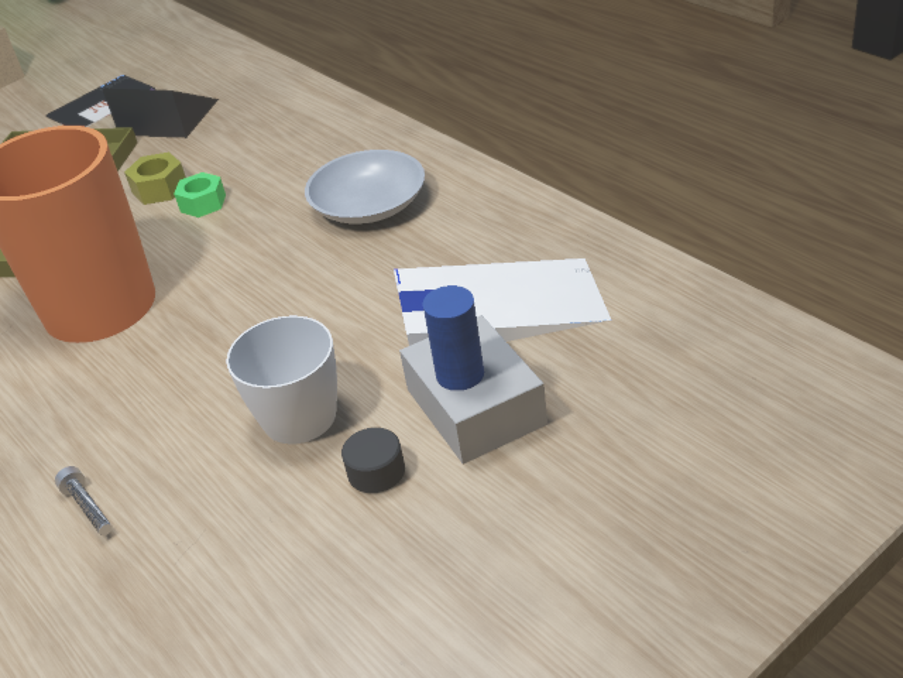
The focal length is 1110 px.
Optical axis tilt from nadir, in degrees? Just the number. 50
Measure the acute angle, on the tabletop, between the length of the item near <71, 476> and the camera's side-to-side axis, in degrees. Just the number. 52
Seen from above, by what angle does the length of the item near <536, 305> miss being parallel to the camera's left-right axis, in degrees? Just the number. 9
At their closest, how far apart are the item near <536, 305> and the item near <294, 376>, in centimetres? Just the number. 5.0
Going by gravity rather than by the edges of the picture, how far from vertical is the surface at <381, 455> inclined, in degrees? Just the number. 89
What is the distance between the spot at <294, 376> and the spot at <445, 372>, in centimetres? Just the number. 11.1
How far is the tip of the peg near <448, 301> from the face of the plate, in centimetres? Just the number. 5.2
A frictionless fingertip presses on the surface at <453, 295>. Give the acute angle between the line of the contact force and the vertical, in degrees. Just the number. 0
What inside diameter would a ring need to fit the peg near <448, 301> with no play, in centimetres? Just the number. 2.7
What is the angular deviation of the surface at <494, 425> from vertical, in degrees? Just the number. 0
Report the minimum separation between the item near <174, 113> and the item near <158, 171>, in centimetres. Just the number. 5.6
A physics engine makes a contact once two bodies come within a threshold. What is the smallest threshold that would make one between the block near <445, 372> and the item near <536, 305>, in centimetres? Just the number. 0.8
